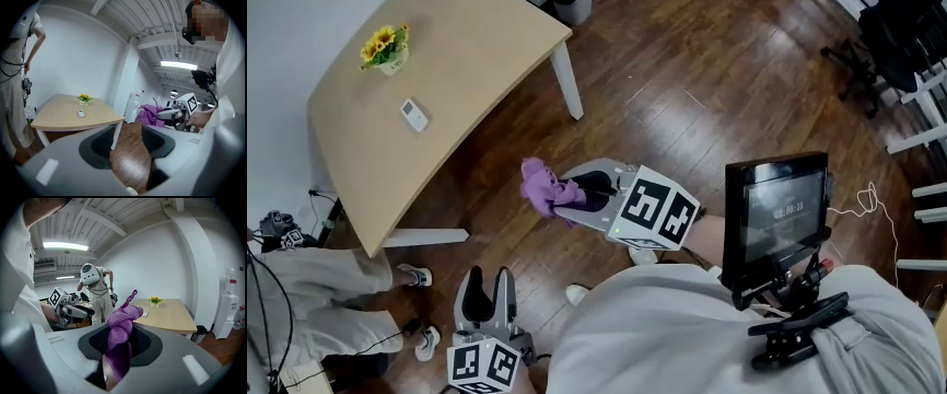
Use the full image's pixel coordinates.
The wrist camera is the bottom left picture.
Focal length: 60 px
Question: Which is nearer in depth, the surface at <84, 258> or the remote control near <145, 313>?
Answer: The remote control near <145, 313>.

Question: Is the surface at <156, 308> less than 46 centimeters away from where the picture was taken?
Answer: No.

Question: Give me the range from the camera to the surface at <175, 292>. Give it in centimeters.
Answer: 94.5 centimeters.

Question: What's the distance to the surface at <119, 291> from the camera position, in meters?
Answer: 1.921 meters.

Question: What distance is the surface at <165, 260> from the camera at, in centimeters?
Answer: 95.1 centimeters.

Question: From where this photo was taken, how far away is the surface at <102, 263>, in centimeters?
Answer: 226.6 centimeters.

